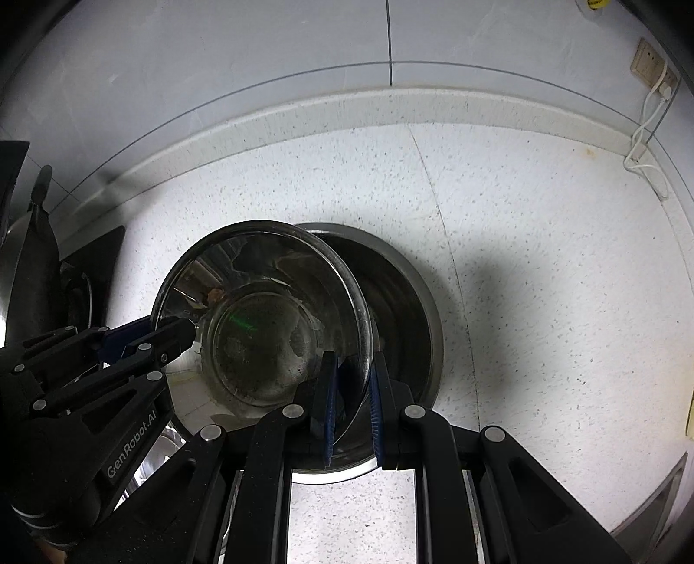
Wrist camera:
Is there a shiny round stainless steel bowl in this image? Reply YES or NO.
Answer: YES
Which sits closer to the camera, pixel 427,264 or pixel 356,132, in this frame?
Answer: Pixel 427,264
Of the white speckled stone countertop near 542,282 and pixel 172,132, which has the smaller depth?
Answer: The white speckled stone countertop near 542,282
